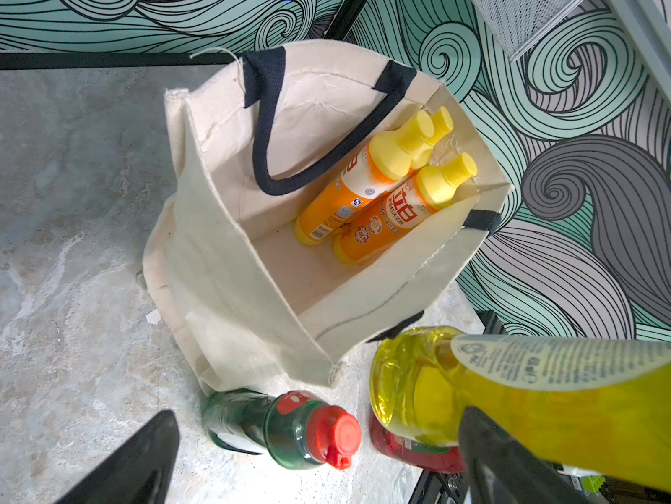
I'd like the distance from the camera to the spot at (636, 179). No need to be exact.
50 cm
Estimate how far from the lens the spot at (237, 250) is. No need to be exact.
13 cm
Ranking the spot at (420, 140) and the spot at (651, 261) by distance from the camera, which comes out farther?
The spot at (651, 261)
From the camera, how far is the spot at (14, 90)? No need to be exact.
30 cm
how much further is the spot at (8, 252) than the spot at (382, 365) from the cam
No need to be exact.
8 cm
